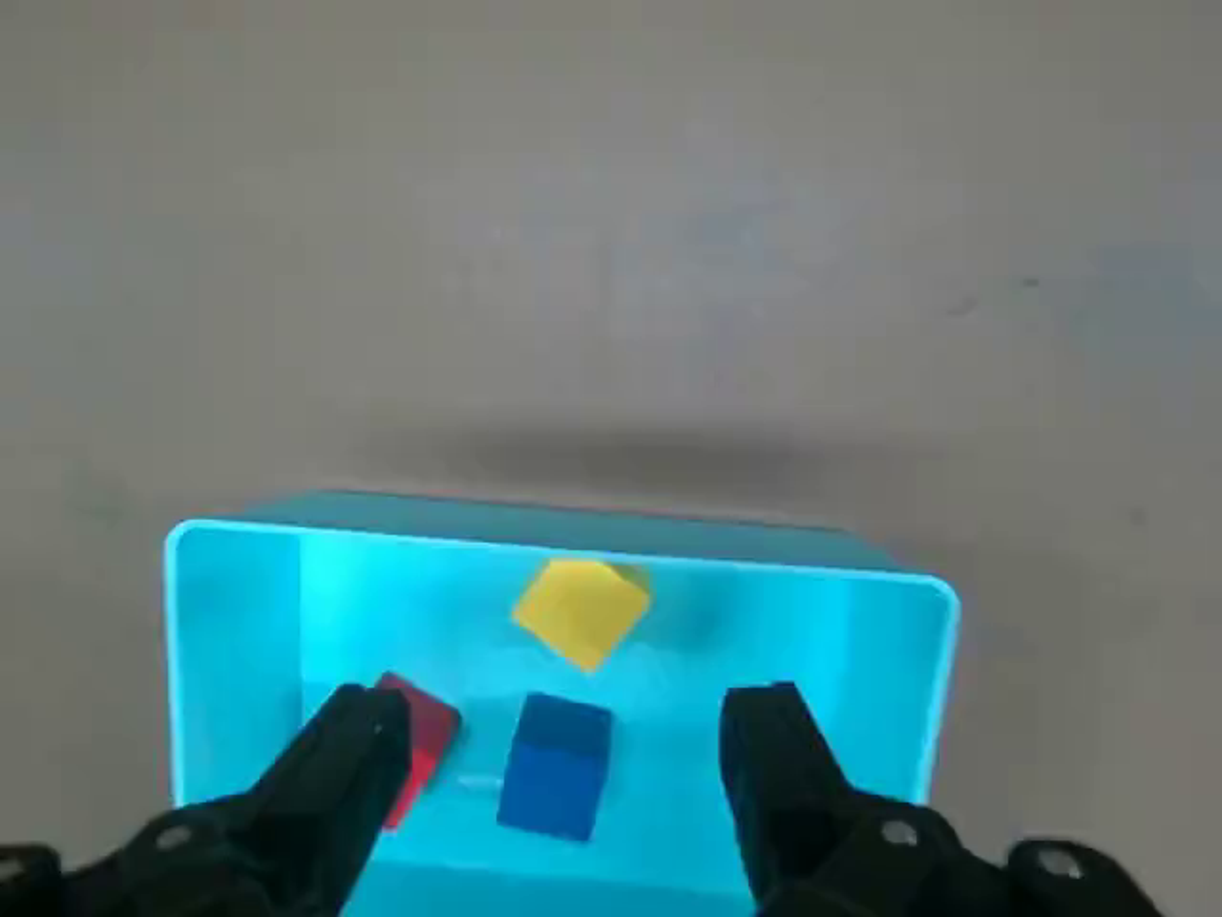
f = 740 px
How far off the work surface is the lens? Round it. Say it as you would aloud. thirty-eight centimetres
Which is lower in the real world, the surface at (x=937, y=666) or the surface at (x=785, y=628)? the surface at (x=785, y=628)
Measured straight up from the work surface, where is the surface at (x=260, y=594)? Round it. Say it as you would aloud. three centimetres
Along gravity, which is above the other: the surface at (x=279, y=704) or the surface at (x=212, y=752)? the surface at (x=212, y=752)
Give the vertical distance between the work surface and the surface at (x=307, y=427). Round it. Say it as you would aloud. zero centimetres
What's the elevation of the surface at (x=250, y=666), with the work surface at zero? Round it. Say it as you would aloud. five centimetres
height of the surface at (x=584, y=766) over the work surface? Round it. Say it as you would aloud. five centimetres
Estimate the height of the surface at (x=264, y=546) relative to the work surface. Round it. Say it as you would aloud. three centimetres
